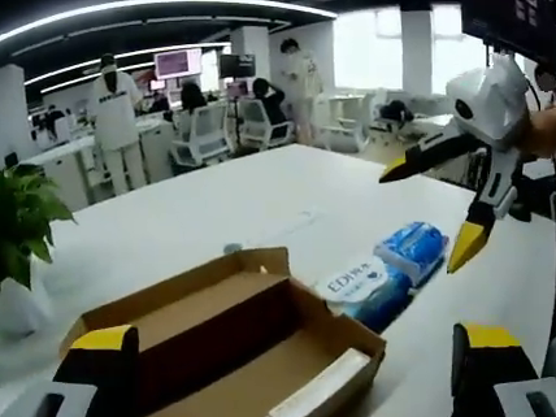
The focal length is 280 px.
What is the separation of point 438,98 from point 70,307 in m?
5.216

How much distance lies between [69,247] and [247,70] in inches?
145.84

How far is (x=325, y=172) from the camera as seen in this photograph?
953 millimetres

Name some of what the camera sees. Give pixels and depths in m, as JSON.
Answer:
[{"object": "white table", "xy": [255, 202], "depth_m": 0.765}]

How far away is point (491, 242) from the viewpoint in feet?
1.608

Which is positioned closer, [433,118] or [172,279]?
[172,279]

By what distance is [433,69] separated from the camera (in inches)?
155.38

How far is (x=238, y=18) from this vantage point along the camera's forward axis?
16.423 ft

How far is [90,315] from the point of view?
1.070 ft

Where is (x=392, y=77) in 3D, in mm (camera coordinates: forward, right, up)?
(4542, 2180, 2538)

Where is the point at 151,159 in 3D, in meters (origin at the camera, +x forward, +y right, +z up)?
(2.796, -1.407, 0.545)

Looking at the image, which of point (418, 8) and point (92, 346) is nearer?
point (92, 346)

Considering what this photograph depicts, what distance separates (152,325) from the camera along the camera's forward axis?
331 millimetres

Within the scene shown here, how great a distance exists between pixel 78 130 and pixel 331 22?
5648mm

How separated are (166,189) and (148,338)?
0.718m

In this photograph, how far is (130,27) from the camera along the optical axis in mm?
4055

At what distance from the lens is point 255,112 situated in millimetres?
3186

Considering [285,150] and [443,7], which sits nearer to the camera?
[285,150]
